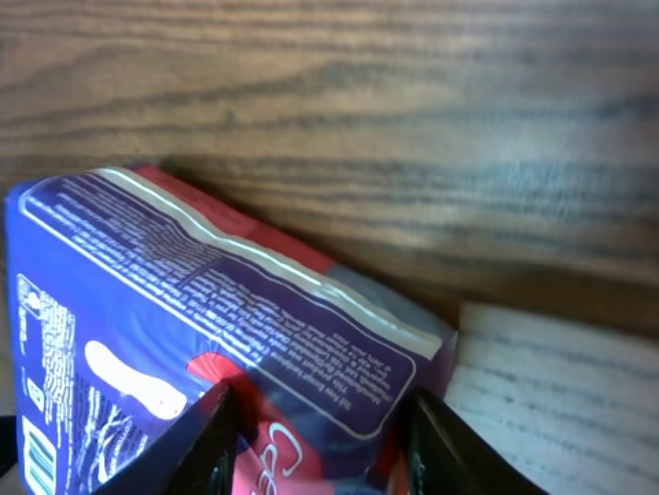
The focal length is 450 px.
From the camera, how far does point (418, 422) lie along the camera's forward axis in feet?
0.272

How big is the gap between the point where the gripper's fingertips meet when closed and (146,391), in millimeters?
43

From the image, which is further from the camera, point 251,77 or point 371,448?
point 251,77

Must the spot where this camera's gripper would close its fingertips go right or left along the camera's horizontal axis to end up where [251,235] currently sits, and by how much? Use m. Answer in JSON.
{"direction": "left", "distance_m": 0.020}

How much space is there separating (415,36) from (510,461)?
11.1cm

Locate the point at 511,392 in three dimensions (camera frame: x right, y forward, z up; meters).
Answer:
(0.046, 0.114, -0.037)

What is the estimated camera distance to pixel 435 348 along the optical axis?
0.101 m

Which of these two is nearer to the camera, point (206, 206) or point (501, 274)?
point (501, 274)

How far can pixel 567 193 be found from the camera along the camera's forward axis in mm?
96

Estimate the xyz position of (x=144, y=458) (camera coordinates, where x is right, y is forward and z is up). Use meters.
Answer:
(-0.026, 0.062, -0.030)

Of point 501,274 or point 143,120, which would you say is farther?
point 143,120

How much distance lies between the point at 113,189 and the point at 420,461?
0.109m

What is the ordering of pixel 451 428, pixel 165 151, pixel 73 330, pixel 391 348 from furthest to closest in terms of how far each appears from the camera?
pixel 165 151, pixel 73 330, pixel 391 348, pixel 451 428

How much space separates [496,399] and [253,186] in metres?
0.093

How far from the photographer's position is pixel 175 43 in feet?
0.470

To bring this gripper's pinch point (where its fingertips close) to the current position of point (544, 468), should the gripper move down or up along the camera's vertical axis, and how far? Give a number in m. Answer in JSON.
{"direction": "down", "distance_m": 0.022}

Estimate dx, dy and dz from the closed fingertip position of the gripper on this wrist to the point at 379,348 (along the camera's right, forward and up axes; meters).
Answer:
(0.013, 0.001, 0.013)

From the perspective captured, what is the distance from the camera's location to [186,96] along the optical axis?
14.7 centimetres

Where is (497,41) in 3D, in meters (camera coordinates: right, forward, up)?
(0.036, 0.096, 0.044)

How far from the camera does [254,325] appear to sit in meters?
0.097

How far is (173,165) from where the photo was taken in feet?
0.516

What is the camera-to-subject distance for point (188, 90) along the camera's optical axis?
145 mm

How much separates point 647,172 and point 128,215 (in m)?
0.123

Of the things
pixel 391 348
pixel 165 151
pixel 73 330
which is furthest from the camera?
pixel 165 151

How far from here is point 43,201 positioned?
122 millimetres

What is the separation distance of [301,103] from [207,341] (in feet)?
0.229
